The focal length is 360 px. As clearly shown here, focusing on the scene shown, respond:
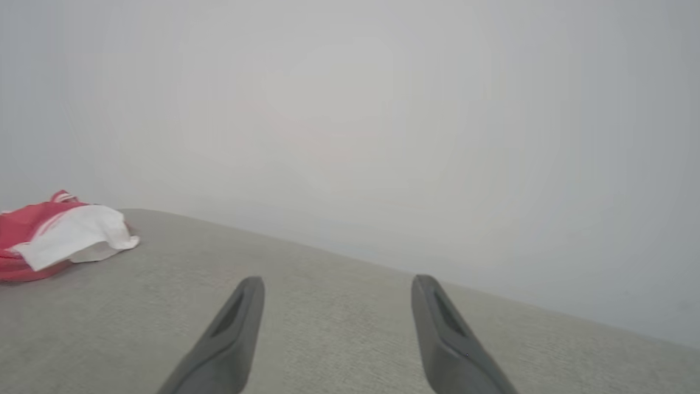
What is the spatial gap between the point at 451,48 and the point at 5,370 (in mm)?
549

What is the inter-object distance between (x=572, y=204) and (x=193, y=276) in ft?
1.499

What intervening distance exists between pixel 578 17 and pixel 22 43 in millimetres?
987

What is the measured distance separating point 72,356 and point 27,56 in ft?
2.536

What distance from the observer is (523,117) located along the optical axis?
0.451 m

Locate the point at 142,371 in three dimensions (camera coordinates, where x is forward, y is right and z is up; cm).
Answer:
(27.0, -16.4, -13.8)

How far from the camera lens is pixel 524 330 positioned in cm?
33.8

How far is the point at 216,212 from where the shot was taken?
27.74 inches

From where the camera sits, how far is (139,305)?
1.124 feet

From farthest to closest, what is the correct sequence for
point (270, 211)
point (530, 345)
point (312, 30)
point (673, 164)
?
1. point (270, 211)
2. point (312, 30)
3. point (673, 164)
4. point (530, 345)

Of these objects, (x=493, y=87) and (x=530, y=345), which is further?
(x=493, y=87)

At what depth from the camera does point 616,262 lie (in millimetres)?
462

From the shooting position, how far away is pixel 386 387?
26.5cm

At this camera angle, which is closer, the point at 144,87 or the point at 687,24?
the point at 687,24

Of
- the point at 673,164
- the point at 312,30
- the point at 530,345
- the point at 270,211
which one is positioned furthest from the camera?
the point at 270,211

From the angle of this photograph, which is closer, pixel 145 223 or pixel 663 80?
pixel 663 80

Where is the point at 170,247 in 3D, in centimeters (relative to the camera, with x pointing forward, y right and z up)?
(45.8, -23.2, -6.5)

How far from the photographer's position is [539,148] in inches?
17.93

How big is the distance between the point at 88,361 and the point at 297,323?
0.175m

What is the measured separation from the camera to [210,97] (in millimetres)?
618

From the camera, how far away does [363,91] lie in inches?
20.32

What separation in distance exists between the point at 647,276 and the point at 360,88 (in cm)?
43.2

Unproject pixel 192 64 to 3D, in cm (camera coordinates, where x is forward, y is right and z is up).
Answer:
(60.8, -26.1, 22.0)
